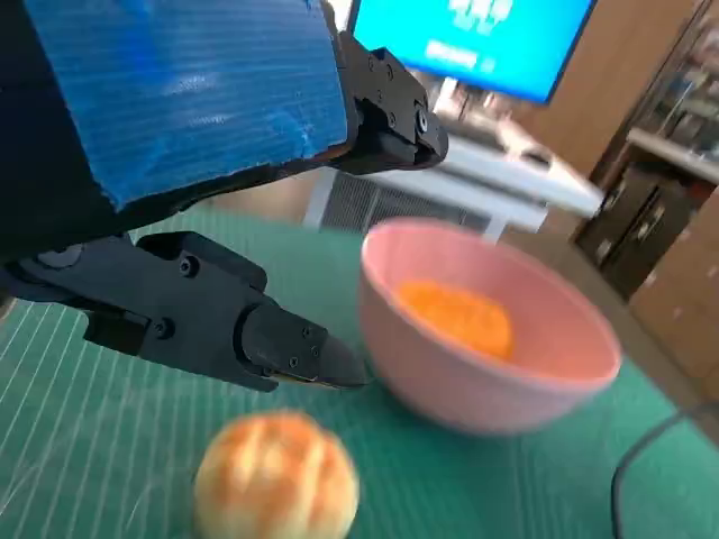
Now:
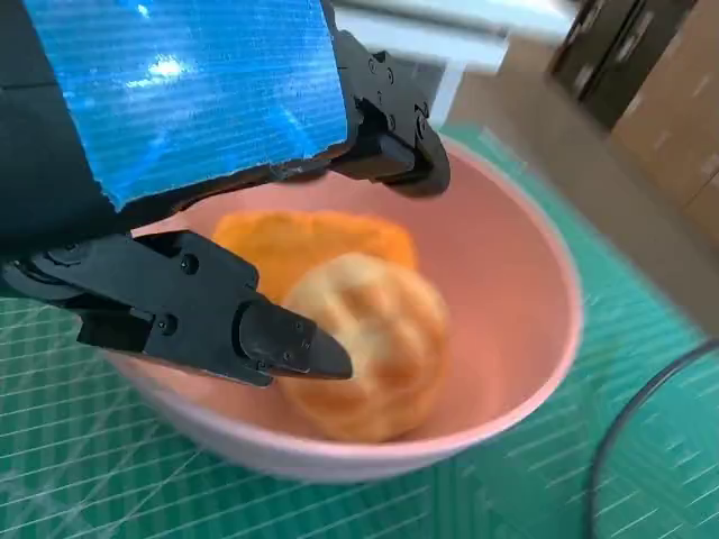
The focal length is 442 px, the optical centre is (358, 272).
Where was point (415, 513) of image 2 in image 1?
[506, 479]
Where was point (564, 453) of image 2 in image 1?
[602, 474]
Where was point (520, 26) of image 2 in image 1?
[557, 199]
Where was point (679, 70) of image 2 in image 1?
[689, 257]
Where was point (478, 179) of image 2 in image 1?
[553, 284]
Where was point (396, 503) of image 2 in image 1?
[494, 470]
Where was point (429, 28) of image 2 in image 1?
[486, 190]
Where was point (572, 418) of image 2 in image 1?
[606, 456]
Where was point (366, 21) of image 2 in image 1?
[438, 178]
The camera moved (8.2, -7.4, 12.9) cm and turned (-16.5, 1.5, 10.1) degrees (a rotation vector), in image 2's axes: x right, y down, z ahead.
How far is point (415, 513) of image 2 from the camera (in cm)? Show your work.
Match in image 1: (506, 479)
Lens distortion: small
Corrected for the turn = (506, 479) rotated by (16.5, -1.5, -10.1) degrees = (503, 313)
Shift in y = 313 - 513 = -200 px
Pixels from centre = 313 - 272 = 41 px
Depth = (focal length × move down - pixels from centre × move ahead) / shift = (442 × (-7.4) - 41 × 12.9) / (-200) = (-3270.8 - 528.9) / (-200) = -3799.7 / (-200) = 19.0 cm
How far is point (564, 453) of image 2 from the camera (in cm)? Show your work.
Match in image 1: (602, 474)
Lens distortion: small
Corrected for the turn = (602, 474) rotated by (16.5, -1.5, -10.1) degrees = (589, 294)
Shift in y = 294 - 453 = -159 px
Pixels from centre = 294 - 272 = 22 px
Depth = (focal length × move down - pixels from centre × move ahead) / shift = (442 × (-7.4) - 22 × 12.9) / (-159) = (-3270.8 - 283.8) / (-159) = -3554.6 / (-159) = 22.4 cm
